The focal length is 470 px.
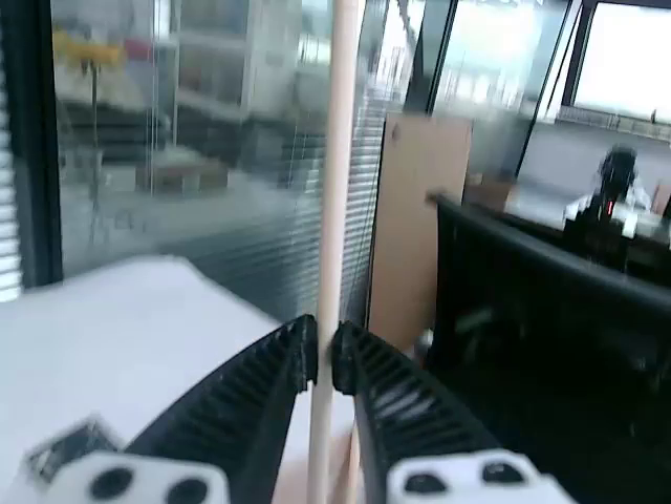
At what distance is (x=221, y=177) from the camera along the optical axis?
35.39 inches

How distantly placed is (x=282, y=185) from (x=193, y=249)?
10.00 inches

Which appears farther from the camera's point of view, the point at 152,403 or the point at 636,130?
the point at 636,130

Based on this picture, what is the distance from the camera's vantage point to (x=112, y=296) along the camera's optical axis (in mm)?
623

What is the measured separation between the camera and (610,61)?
83.89 inches

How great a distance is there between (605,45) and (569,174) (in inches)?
23.35

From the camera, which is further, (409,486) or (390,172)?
(390,172)

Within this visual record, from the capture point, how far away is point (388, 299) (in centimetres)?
133.1

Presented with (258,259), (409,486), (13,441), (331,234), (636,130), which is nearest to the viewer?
(409,486)

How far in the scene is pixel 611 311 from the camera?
582mm

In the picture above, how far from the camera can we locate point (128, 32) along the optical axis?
0.665m

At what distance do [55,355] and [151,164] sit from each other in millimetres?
364

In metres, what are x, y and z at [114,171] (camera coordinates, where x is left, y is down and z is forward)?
(0.352, -0.123, 0.723)

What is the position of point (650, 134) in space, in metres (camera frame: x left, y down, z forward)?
(-1.319, -0.508, 2.050)

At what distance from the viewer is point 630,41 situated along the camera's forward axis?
208.1cm

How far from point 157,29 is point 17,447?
1.900 feet

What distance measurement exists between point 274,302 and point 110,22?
67.3 cm

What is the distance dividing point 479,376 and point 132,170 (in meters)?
0.657

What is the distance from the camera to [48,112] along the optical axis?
566mm

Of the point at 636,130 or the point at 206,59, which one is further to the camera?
the point at 636,130

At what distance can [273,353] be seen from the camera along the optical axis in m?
0.115

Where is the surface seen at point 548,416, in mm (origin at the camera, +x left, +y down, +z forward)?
(-314, 253, 734)

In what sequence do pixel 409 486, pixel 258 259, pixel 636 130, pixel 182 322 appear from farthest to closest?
pixel 636 130, pixel 258 259, pixel 182 322, pixel 409 486
